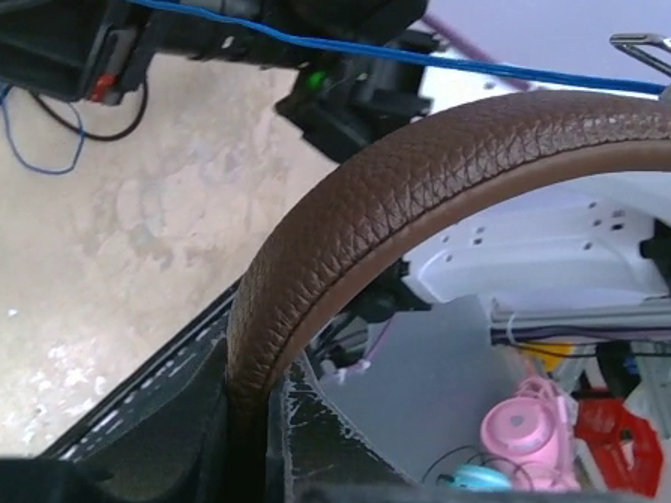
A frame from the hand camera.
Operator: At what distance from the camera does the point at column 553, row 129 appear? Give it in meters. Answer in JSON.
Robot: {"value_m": 0.102}
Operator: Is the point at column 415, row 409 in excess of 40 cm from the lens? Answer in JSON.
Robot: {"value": true}
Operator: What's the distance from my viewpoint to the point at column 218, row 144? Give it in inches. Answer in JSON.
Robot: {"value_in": 24.1}
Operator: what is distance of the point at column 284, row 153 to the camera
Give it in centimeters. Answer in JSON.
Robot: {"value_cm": 67.8}
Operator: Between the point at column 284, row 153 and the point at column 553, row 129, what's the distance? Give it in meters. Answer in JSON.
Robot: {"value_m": 0.588}
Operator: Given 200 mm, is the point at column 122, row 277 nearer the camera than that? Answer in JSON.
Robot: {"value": false}
